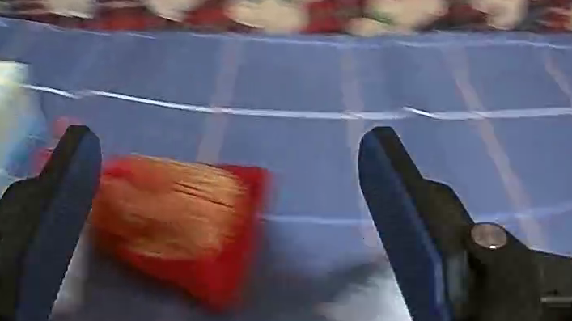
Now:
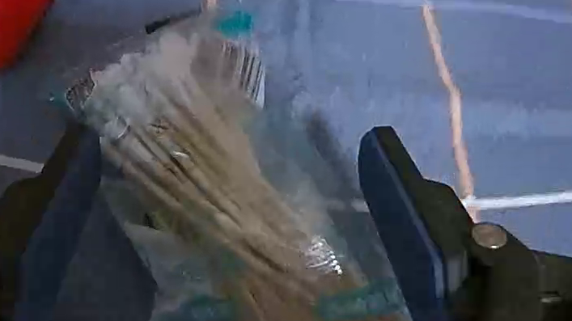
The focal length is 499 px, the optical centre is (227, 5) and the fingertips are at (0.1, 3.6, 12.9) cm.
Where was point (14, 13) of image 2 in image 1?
[232, 269]
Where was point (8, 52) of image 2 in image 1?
[230, 300]
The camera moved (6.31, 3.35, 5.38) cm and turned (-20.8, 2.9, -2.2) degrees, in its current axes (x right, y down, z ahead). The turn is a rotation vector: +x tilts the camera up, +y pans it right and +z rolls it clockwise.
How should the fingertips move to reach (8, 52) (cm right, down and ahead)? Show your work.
In image 1: (230, 300)
Lens distortion: too large to triangulate
Depth by eye ≈ 16.0 cm
Right of the camera ≈ -7.6 cm
Down from the camera ≈ 1.6 cm
Offset = (right, down, depth) − fingertips = (-7.6, 1.6, 16.0) − (0.1, 3.6, 12.9) = (-7.7, -2.0, 3.1) cm
Is that point where the fingertips would close? no
